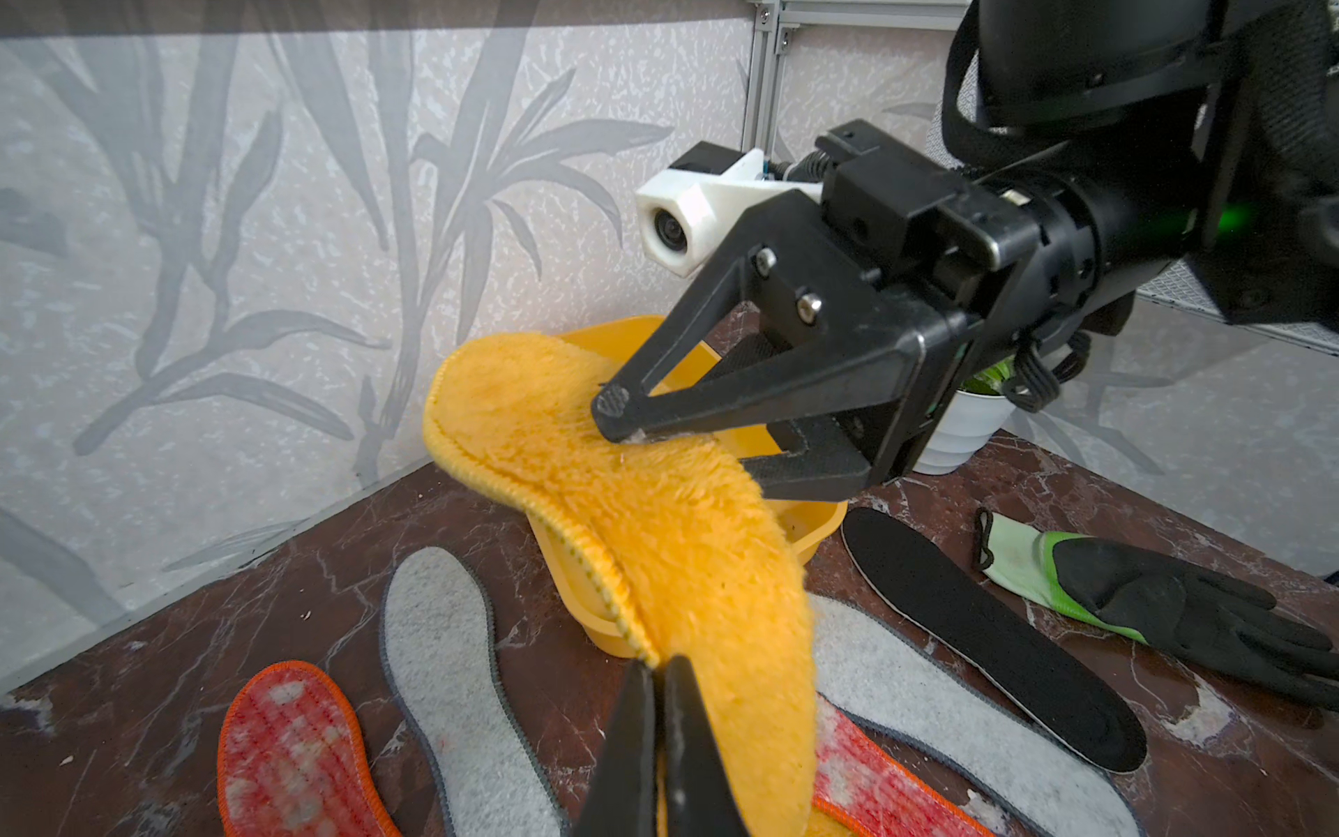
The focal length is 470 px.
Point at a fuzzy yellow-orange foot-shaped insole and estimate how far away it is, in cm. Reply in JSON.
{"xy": [662, 518], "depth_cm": 11.4}
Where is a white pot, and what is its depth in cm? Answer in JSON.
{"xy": [978, 413], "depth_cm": 42.8}
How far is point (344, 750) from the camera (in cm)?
30.7
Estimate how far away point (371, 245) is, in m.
0.414
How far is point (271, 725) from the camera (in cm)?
31.7
